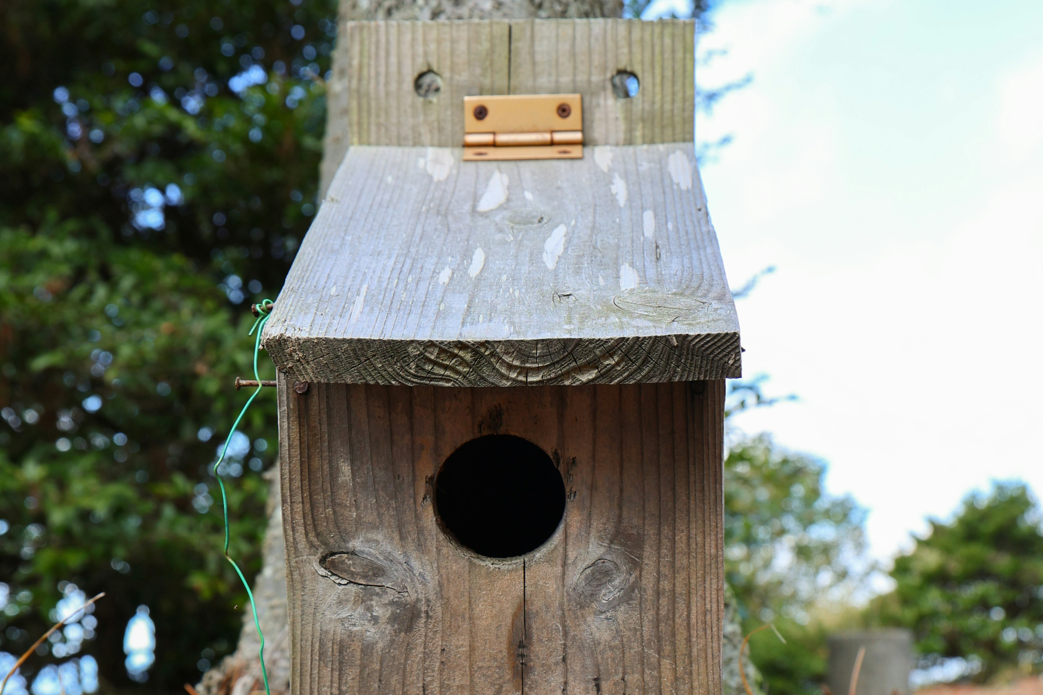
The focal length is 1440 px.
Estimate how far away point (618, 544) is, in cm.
52.6
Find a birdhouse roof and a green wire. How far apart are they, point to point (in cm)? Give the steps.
Birdhouse roof: at (513, 220), depth ≈ 52.6 cm
Green wire: at (223, 491), depth ≈ 53.9 cm
Gap across the image ≈ 14.7 cm
Depth gap = 53.9 - 52.6 = 1.3 cm
Total distance = √(gap across the image² + depth gap²) = √(14.7² + 1.3²) = 14.8 cm
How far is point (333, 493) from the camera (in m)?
0.527
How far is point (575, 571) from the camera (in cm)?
52.8
